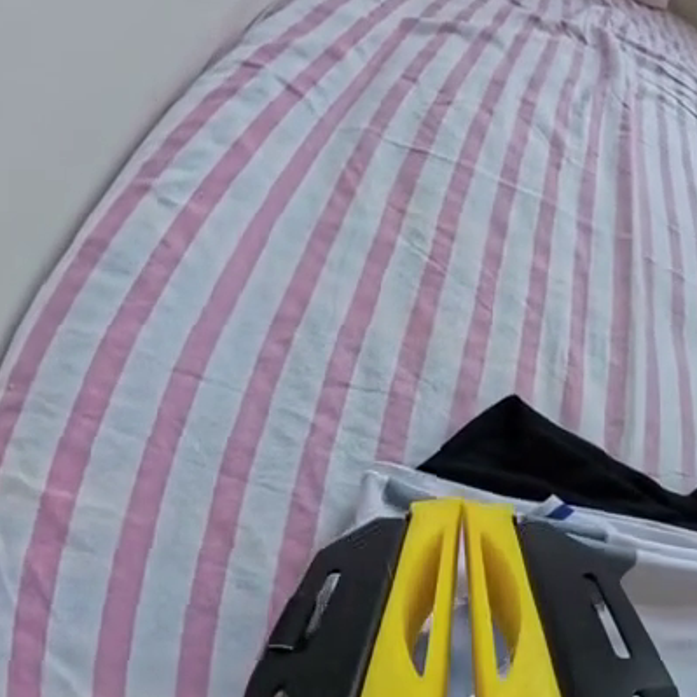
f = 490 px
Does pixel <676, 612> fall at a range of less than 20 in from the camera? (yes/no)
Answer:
Yes.
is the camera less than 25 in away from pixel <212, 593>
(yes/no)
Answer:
Yes.
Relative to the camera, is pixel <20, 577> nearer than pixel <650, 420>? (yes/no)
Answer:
Yes.
